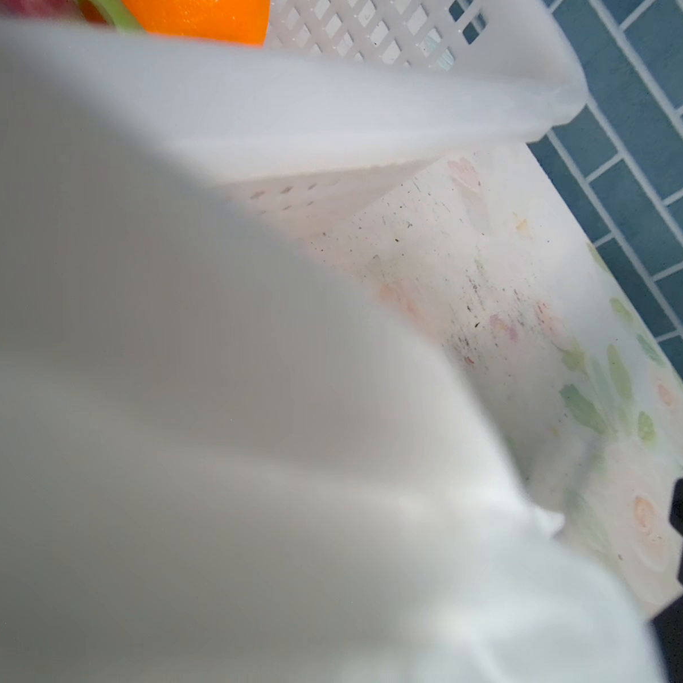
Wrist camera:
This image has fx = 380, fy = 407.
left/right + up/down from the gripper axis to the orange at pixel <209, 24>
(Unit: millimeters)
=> Move 35 millimeters to the left and 132 millimeters up.
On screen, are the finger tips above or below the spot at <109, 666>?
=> The finger tips appear above the spot at <109, 666> in the picture.
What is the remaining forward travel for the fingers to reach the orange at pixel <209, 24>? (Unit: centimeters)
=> The orange at pixel <209, 24> is 11.9 centimeters ahead.
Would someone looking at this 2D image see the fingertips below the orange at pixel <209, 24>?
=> Yes.
